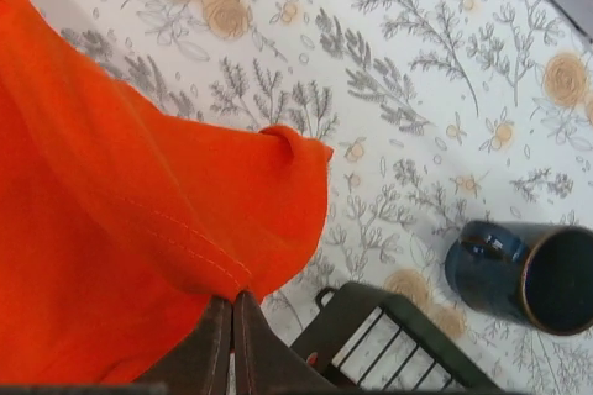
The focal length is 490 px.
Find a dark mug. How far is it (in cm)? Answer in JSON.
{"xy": [544, 277], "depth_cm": 31.3}
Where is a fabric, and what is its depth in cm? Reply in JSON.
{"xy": [45, 228], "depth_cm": 27.0}
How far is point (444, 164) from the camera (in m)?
0.339
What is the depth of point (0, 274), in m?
0.266
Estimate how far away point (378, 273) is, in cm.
33.4
